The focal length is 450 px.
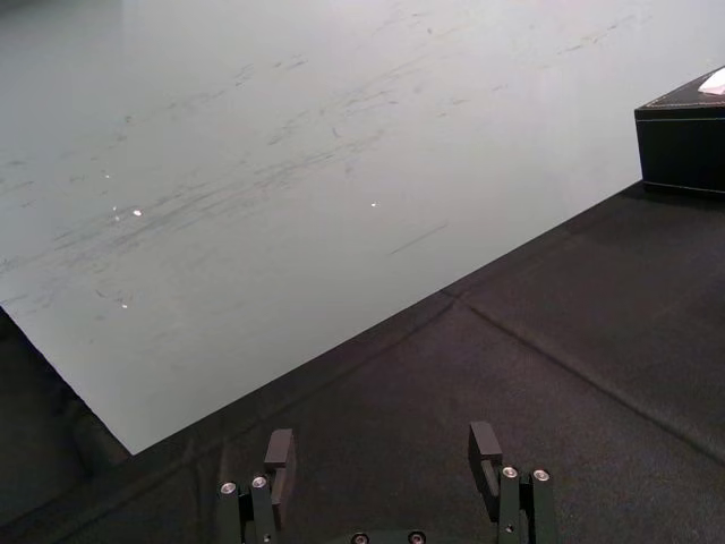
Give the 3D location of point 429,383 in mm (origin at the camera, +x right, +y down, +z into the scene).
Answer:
(61, 107, 433)

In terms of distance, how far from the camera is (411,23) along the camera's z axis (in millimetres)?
630

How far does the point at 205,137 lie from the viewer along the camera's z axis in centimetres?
59.9

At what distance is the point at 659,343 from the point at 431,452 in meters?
0.194

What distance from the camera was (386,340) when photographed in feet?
1.741

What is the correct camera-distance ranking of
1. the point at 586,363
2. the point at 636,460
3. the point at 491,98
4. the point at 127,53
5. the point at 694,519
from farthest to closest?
the point at 491,98, the point at 127,53, the point at 586,363, the point at 636,460, the point at 694,519

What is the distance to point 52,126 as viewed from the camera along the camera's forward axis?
0.561 meters

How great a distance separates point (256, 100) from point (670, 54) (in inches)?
27.80

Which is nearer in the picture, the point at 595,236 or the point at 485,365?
the point at 485,365

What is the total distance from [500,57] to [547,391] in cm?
53.5

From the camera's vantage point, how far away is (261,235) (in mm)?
653

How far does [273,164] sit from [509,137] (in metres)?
0.380

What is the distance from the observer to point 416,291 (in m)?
0.751

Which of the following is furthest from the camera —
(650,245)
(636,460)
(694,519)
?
(650,245)

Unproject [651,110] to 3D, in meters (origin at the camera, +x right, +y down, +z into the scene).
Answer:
(0.311, -0.177, 0.486)

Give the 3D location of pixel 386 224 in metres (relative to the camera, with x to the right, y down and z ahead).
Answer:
(0.032, -0.074, 0.704)

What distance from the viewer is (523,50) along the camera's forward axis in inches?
27.14

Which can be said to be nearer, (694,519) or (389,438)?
(694,519)

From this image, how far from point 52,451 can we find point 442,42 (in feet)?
2.533

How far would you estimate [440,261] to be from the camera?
0.748 metres

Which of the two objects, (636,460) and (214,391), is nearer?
(636,460)

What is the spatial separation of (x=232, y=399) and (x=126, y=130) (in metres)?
0.419

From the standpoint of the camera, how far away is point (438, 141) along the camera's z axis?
69.1 cm
